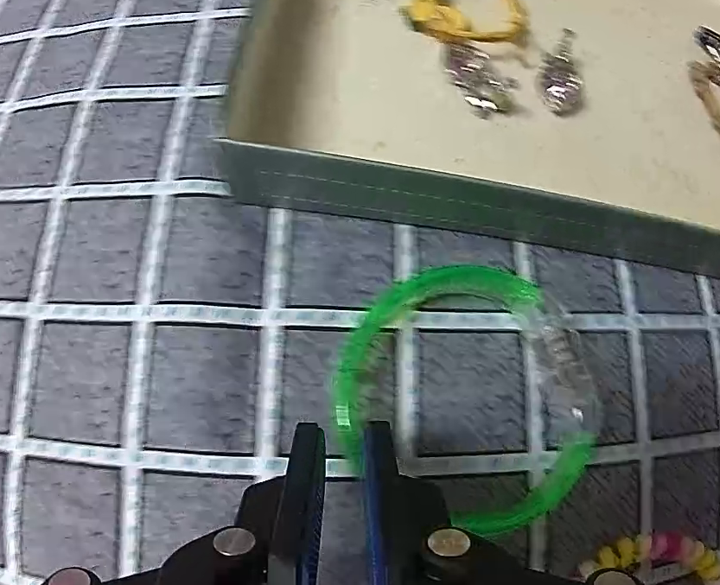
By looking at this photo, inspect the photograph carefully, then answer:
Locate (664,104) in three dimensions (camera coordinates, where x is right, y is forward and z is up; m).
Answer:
(0.138, 0.203, 0.086)

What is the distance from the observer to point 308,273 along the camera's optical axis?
0.536 ft

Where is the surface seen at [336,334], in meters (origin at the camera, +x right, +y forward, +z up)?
(-0.007, 0.158, -0.013)

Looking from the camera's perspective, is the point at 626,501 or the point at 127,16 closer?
the point at 626,501

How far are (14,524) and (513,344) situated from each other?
0.167 metres

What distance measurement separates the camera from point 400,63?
192 mm

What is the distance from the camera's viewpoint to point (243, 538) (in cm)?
7.4

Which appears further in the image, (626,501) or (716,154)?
(716,154)

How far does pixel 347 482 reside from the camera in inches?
5.67

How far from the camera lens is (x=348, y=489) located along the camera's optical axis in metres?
0.143

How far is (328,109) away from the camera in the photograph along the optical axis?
0.596 ft

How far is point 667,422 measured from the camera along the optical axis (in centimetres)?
15.8

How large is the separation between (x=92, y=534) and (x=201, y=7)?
206 millimetres

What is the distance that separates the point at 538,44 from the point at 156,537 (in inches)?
9.23

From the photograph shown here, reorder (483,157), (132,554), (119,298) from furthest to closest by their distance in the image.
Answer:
(483,157) > (119,298) > (132,554)

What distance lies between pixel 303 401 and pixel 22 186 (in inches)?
5.08

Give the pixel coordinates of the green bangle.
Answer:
(460,394)

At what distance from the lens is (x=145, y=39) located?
0.191 m
